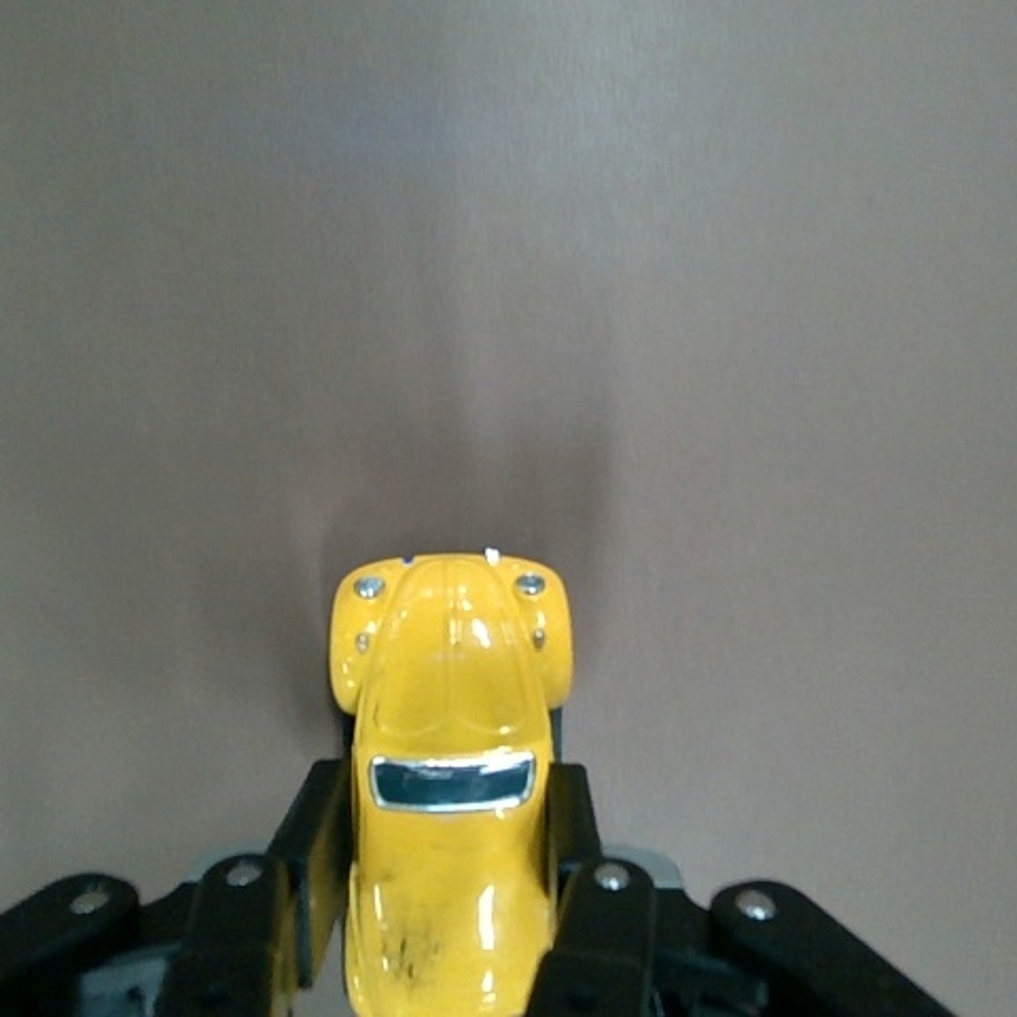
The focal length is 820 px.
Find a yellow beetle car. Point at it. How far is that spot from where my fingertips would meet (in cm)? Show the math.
Where the fingertips would meet: pixel (453, 810), depth ≈ 16.4 cm
Yellow beetle car: pixel (448, 645), depth ≈ 14.7 cm
Forward = object depth − fingertip depth = 14.7 − 16.4 = -1.7 cm
Right of the fingertips ≈ 0.0 cm
Down from the fingertips ≈ -3.6 cm
Straight-line distance = √(forward² + right² + down²) = √((-1.7)² + 0.0² + (-3.6)²) = 4.0 cm
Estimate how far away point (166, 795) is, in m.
0.173
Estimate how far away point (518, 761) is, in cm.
14.5
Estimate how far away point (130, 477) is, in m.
0.166
